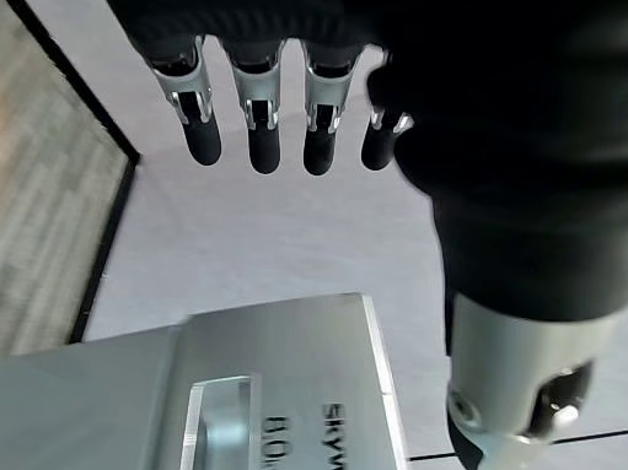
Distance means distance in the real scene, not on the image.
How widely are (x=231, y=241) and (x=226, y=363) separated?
2.700ft

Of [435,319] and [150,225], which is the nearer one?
[435,319]

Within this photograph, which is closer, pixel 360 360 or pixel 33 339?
pixel 360 360

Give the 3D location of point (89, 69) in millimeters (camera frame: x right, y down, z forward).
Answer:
(-669, -493, 1155)

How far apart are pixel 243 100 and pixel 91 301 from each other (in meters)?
1.055

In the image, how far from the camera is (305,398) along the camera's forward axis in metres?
0.231

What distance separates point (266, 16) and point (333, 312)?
0.732 ft

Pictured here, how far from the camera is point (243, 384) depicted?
0.794ft

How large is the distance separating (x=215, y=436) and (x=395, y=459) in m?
0.106

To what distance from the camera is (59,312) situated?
0.966m

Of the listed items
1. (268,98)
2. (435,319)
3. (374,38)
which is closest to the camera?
(374,38)

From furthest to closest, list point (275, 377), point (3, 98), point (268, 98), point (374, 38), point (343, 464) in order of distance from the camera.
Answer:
point (3, 98) > point (275, 377) > point (343, 464) > point (268, 98) > point (374, 38)

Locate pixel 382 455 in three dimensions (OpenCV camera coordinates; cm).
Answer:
(3.8, 12.2, 20.5)

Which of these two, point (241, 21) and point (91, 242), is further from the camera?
point (91, 242)

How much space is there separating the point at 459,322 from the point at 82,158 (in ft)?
4.440

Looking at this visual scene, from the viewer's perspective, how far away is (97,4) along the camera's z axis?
1.029m

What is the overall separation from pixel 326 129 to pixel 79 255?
113.8 cm

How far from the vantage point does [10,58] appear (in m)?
0.990

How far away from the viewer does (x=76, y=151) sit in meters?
1.158

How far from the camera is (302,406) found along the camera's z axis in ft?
0.748

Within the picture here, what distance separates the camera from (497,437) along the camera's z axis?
83 mm

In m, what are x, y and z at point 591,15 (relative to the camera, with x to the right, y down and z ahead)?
(0.030, -0.024, 0.042)

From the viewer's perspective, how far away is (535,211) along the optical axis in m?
0.054
